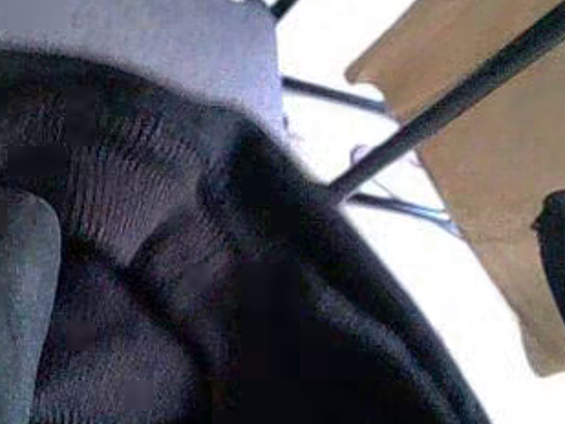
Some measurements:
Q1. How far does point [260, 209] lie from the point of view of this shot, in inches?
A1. about 4.5 in

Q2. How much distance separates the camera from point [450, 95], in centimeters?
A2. about 57.4 cm

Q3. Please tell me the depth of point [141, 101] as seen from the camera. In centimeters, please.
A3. about 10.5 cm

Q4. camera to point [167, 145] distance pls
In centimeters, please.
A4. about 10.5 cm

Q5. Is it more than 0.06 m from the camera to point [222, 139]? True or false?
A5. true

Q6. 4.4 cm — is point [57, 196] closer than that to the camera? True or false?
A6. false

